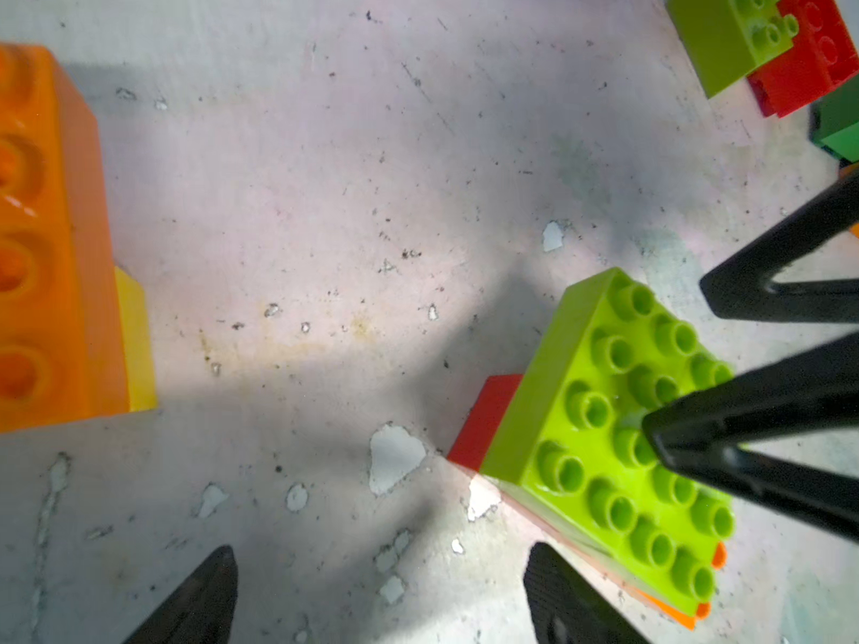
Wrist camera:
Input: From the camera's view, if a tape measure were pulled out from the gripper to reach the orange brick @ column 1, row 354, which way would it extend, right or left?
Output: left
Input: Name the side of the green brick @ column 620, row 358 where the orange brick @ column 1, row 354 isn't, right or left.
Output: right
Input: If a left-to-right scan line sweeps across the photo, does it pass the gripper before or after the green brick @ column 620, row 358?
Output: before
Input: Suppose a radar at the camera lens pinged once. Would the echo off the green brick @ column 620, row 358 arrive after the echo off the orange brick @ column 1, row 354?
Output: yes
